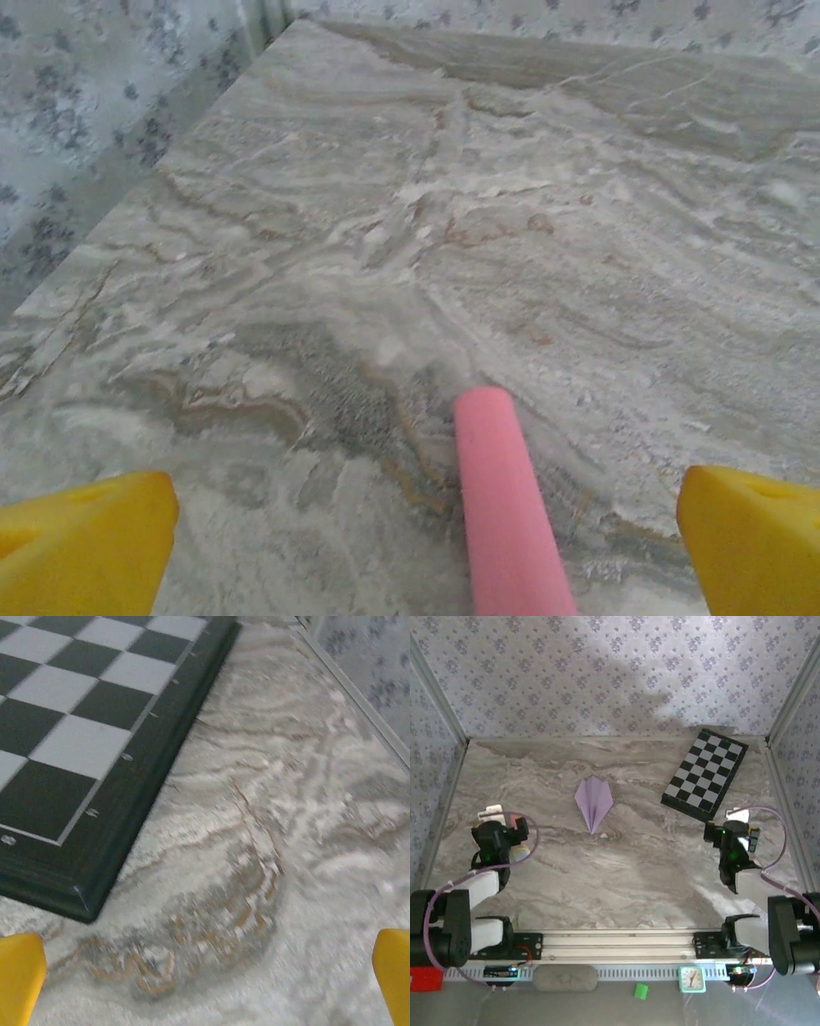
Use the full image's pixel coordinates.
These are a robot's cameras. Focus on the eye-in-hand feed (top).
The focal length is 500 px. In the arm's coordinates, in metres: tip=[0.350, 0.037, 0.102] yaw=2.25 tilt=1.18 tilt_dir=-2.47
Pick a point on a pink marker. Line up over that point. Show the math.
Pink marker: at (506, 501)
Where the gripper would land: (424, 602)
Offset right in the image ≈ 0.025 m
Offset up in the image ≈ 0.023 m
Image right, in the arm's axes = (cos(yaw), sin(yaw)) = (cos(2.25), sin(2.25)) = (-0.628, 0.778)
Image up, in the arm's axes = (-sin(yaw), cos(yaw)) = (-0.778, -0.628)
Move = offset right × image right + offset up × image up = 0.025 × (-0.628, 0.778) + 0.023 × (-0.778, -0.628) = (-0.034, 0.005) m
Goal = tip + move = (0.350, 0.037) + (-0.034, 0.005) = (0.316, 0.042) m
Distance to move = √((-0.034)² + 0.005²) = 0.034 m
Lined up already (within 0.02 m)? 0.034 ≥ 0.02, so no
